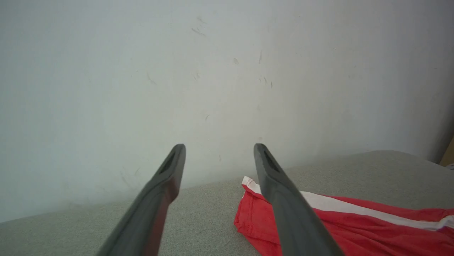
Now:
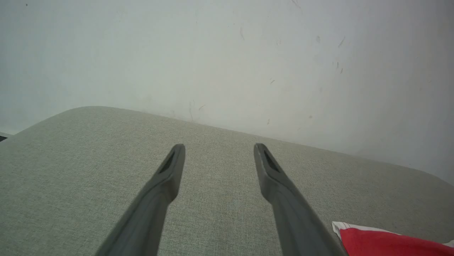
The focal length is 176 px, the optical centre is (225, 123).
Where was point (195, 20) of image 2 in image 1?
[90, 78]
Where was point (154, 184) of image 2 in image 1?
on the gripper
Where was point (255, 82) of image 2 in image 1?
[188, 123]
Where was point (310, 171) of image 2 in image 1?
hidden
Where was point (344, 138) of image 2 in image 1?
[300, 145]
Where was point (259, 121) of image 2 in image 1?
[210, 161]
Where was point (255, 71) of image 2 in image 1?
[183, 112]
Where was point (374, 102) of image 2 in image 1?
[312, 103]
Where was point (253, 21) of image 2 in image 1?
[159, 61]
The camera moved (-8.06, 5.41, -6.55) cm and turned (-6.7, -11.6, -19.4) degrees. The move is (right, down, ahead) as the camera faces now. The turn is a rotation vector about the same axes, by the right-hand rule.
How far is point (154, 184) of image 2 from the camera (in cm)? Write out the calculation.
In image 1: it moves with the camera, so can't triangulate
Estimated depth ≈ 7.6 cm
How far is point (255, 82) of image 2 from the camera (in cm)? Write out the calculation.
In image 1: (188, 123)
Lens distortion: small
Corrected for the turn = (188, 123) rotated by (6.7, 11.6, 19.4) degrees = (229, 97)
Shift in x = 229 - 255 = -26 px
Pixels from centre = 229 - 225 = 4 px
Depth = (focal length * move right - pixels from centre * move ahead) / shift = (176 * (-8.06) - 4 * (-6.55)) / (-26) = (-1418.56 - (-26.2)) / (-26) = -1392.36 / (-26) = 53.6 cm
